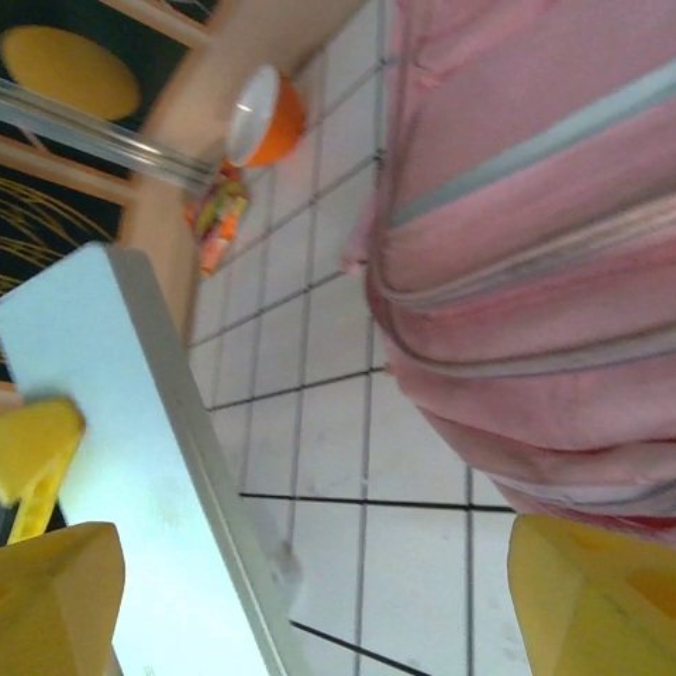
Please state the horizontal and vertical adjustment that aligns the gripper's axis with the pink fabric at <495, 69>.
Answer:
3.8 inches right, 2.8 inches up
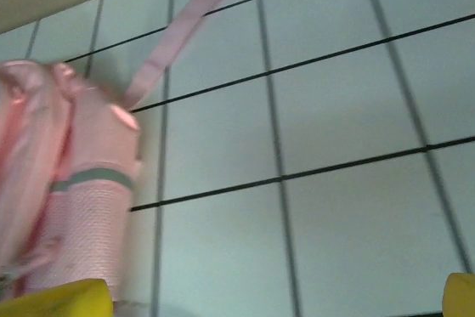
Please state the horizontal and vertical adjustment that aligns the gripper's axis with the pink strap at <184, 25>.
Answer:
3.4 inches left, 2.1 inches up
